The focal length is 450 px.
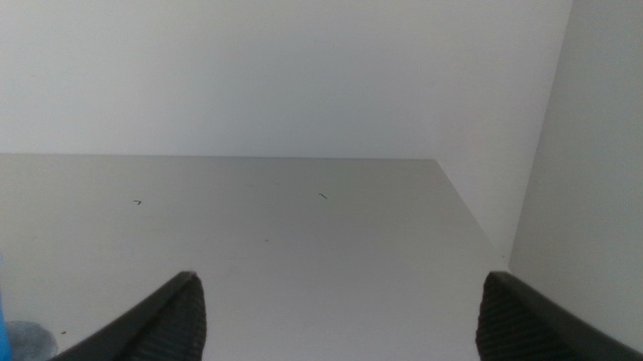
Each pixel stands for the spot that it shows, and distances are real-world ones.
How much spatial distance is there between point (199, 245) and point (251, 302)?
0.103 m

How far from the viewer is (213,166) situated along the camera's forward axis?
0.623 m

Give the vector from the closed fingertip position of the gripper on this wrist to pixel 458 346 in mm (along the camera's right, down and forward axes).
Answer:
(99, 97, 233)

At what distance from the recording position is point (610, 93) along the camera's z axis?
52.3 cm

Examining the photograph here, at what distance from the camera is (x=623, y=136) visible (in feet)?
1.654

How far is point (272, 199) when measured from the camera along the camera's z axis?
21.62 inches

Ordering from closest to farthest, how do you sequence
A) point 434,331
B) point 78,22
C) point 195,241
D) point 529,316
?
point 529,316 < point 434,331 < point 195,241 < point 78,22

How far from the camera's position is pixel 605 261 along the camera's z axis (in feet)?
1.748

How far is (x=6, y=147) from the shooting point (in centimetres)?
64.6

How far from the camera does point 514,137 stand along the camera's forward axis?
666 mm

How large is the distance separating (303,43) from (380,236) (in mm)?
277

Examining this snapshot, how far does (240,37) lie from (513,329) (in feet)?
1.826

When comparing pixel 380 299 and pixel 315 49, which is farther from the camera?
pixel 315 49

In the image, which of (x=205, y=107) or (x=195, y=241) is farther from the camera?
(x=205, y=107)

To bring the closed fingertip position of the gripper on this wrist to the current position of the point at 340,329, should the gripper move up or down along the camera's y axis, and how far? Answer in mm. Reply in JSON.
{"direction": "down", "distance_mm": 88}

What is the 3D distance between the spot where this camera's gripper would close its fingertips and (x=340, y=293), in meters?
0.291

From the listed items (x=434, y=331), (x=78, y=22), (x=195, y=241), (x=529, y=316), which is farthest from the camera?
(x=78, y=22)

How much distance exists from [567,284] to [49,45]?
2.432 ft

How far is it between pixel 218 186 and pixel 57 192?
7.31 inches

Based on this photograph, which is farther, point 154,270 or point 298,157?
point 298,157

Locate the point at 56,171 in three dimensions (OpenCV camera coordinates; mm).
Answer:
(-340, -10, 587)

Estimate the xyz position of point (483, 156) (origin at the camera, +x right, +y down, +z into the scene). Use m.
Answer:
(0.241, -0.034, 0.679)

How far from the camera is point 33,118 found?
0.631m

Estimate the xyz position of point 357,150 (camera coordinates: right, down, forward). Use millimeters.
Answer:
(52, -42, 669)

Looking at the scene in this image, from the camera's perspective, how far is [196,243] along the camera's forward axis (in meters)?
0.461

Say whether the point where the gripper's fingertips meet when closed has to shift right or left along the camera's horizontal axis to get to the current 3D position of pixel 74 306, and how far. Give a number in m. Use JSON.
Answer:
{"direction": "left", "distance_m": 0.207}

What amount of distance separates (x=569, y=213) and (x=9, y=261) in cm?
63.8
